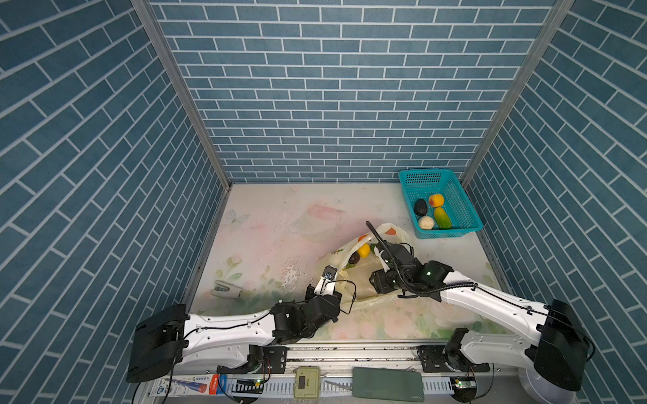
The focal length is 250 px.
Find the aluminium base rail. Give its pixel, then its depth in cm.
(338, 365), 74.5 cm
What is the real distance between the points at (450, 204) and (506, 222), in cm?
23.2
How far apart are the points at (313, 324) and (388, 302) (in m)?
0.255
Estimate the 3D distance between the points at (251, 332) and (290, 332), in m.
0.090
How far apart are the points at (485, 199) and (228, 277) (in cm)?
113.0
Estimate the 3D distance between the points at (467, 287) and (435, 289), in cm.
6.4
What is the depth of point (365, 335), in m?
0.800
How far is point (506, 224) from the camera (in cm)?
96.9
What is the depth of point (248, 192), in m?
1.230
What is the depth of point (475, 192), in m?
1.188
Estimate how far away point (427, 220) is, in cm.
102.7
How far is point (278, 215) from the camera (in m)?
1.113
